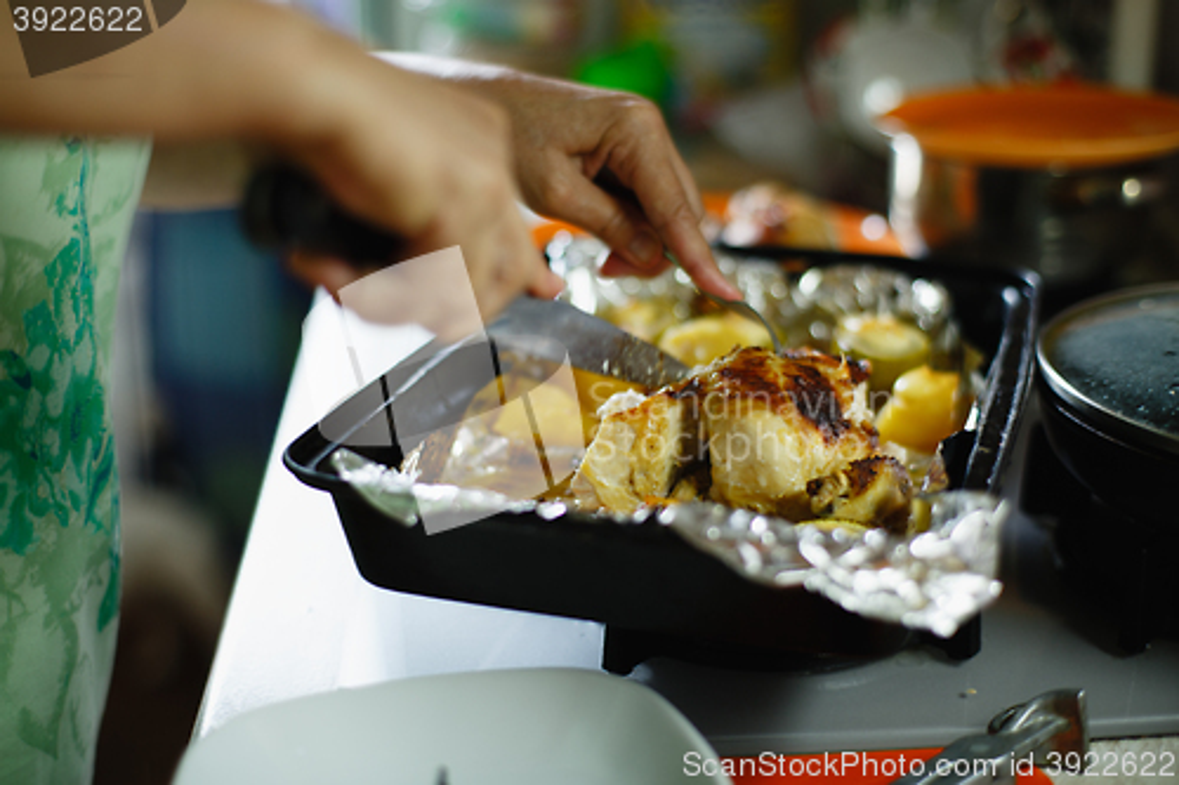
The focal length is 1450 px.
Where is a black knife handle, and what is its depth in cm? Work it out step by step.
Position in the image: (310, 220)
Opposite edges: (246, 192), (399, 258)
Span in pixels = sqrt((399 - 246)**2 + (258 - 192)**2) = 167 px
Real span ~ 8.5 cm
Depth = focal length * real span / span in pixels = 1450 * 8.5 / 167 = 73.8 cm
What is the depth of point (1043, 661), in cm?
99.8
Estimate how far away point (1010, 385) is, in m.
1.007
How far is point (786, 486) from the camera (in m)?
0.959
